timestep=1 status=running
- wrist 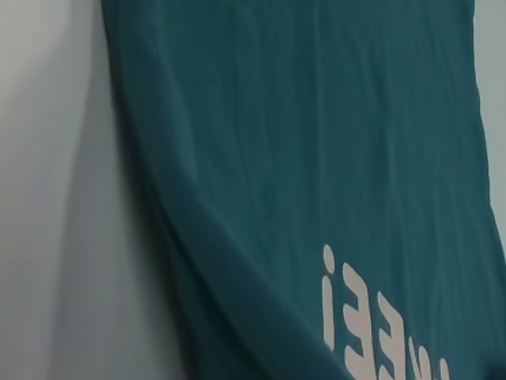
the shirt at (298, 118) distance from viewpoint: 14.8 inches
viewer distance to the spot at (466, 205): 24.9 inches
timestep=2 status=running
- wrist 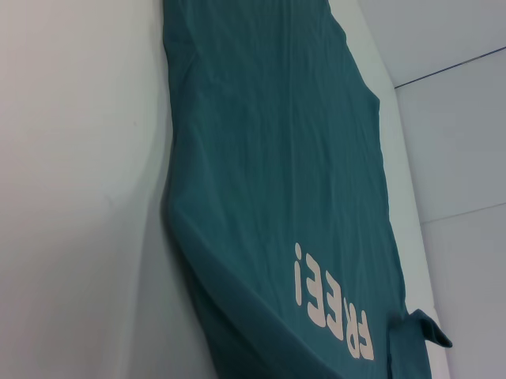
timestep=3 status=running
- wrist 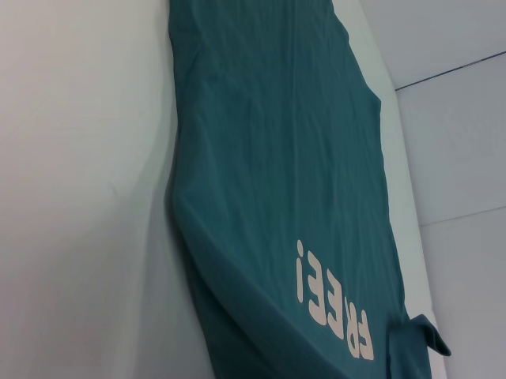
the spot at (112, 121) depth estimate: 8.2 inches
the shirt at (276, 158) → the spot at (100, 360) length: 8.9 inches
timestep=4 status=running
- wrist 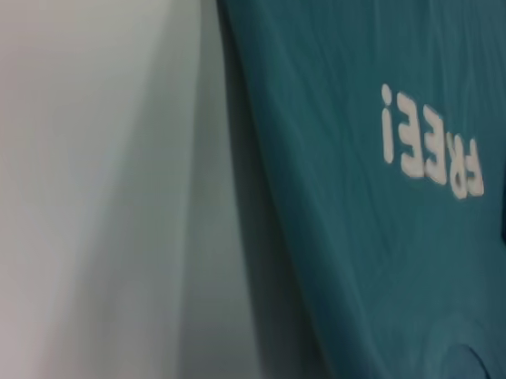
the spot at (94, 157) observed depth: 6.8 inches
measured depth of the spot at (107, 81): 7.2 inches
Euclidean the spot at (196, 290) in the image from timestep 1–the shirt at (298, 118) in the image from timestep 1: 5.6 inches
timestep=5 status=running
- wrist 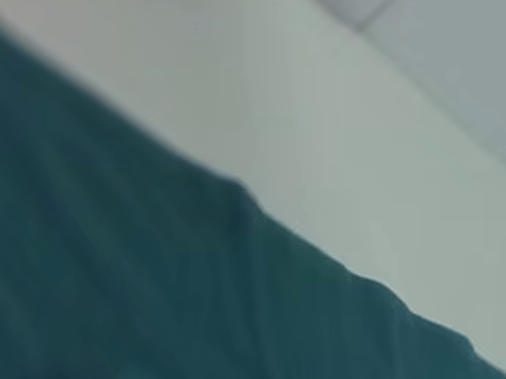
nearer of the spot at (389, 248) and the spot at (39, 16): The spot at (39, 16)
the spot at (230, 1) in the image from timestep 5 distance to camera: 31.1 inches
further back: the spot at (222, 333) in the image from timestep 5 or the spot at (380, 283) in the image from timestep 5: The spot at (380, 283) in the image from timestep 5
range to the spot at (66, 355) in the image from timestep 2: 6.5 inches
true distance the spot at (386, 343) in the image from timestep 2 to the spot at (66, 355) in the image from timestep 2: 16.8 inches
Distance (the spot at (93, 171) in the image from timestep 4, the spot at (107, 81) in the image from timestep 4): 1.3 inches
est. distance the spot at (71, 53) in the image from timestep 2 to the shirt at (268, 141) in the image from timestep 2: 7.4 inches
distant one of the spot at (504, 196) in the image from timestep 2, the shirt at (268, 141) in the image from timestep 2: The spot at (504, 196) in the image from timestep 2
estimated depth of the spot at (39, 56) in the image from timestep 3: 7.1 inches
